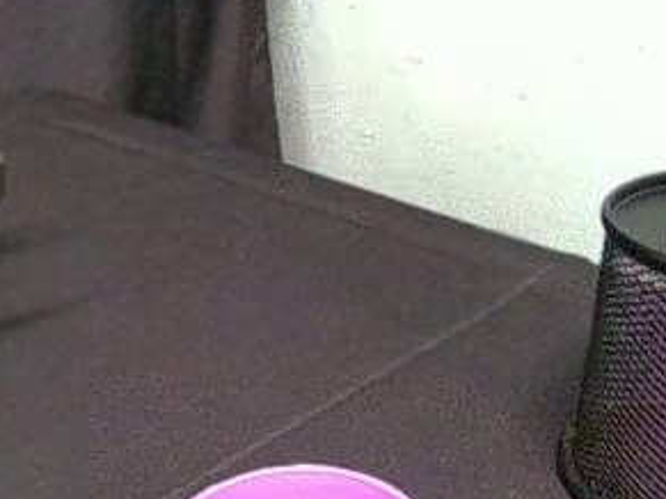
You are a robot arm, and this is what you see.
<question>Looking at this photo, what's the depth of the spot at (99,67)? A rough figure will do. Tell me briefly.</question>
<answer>Approximately 891 millimeters.</answer>
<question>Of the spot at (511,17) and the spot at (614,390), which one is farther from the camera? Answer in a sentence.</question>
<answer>The spot at (511,17) sits farther back.</answer>
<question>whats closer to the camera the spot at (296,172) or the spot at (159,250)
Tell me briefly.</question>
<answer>The spot at (159,250), it seems.</answer>
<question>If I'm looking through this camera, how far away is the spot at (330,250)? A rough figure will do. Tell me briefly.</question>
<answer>About 504 millimeters.</answer>
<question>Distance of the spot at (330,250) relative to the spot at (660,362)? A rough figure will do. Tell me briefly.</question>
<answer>Best guess: 255 millimeters.</answer>
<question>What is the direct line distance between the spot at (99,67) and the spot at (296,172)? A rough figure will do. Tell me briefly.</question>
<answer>Around 361 millimeters, point to point.</answer>
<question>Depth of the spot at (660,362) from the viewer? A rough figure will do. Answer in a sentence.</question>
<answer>It's about 270 millimeters away.</answer>
